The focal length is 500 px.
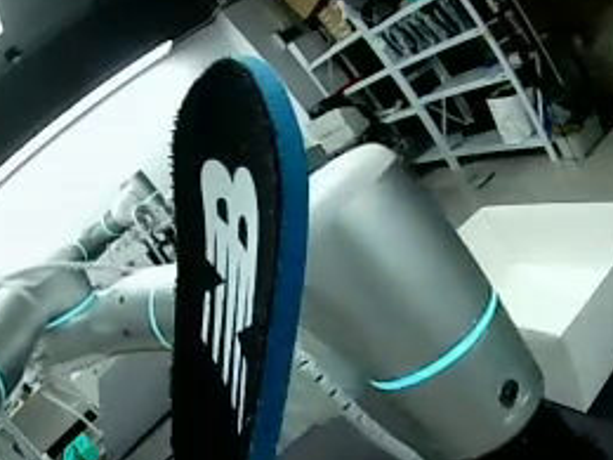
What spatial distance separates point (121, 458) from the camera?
4.326 feet

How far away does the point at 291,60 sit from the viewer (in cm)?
520.9

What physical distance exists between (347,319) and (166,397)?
143.9 cm

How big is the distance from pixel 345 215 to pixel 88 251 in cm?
143.7

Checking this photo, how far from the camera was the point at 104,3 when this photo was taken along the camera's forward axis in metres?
4.50

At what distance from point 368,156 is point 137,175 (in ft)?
4.84

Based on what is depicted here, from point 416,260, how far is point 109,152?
4.78 m

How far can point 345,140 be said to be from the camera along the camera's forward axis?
3829mm

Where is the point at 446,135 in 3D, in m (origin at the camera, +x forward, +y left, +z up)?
(4.570, -1.323, 0.950)

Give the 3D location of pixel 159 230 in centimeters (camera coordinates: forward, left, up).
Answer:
(164.2, 49.5, 1.2)

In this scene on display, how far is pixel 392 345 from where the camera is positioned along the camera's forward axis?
0.842ft

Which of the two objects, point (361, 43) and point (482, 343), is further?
point (361, 43)

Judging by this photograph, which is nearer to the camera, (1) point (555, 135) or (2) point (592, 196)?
(2) point (592, 196)

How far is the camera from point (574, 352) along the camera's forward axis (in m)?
0.53

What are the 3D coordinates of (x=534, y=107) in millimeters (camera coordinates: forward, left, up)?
(3251, -1614, 972)

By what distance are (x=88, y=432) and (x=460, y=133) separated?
4.16m

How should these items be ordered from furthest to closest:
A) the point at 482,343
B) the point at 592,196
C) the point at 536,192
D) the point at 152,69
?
the point at 152,69 → the point at 536,192 → the point at 592,196 → the point at 482,343

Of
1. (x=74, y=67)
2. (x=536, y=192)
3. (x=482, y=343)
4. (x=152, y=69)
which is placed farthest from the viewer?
(x=152, y=69)

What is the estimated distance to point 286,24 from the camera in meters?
5.21

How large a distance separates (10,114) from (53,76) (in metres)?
0.55

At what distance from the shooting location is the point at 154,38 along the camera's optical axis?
473.0 cm

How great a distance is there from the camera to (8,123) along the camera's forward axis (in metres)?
4.15

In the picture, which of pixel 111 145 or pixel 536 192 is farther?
pixel 111 145
